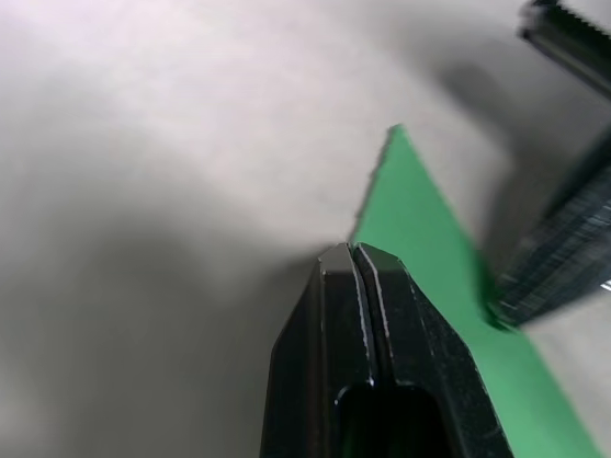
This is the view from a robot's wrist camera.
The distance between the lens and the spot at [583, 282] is 92 mm.
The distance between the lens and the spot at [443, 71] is 142 mm.
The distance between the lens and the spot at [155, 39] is 128 mm.
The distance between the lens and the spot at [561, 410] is 94 mm.
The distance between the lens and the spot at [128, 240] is 98 mm.
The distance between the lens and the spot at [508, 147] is 131 mm.
